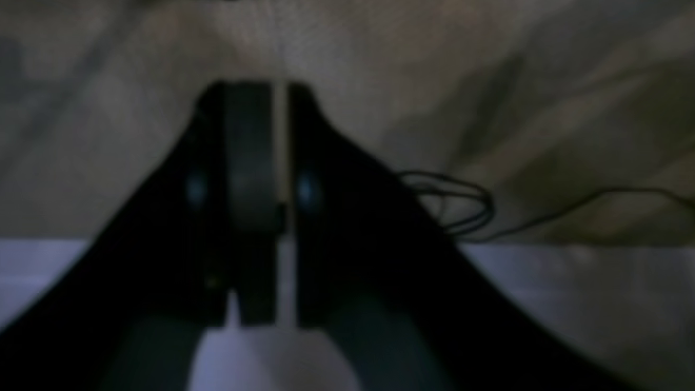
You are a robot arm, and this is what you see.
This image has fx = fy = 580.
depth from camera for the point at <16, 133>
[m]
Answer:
Roughly 0.792 m.
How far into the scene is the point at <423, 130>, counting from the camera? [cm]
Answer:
Looks like 81.5 cm.
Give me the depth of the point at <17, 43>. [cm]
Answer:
The point at <17, 43> sits about 65.2 cm away.
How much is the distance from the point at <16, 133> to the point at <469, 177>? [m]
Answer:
About 0.682 m, straight-line.
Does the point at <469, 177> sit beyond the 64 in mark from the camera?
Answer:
no
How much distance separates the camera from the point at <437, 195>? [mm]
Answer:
That's 949 mm.
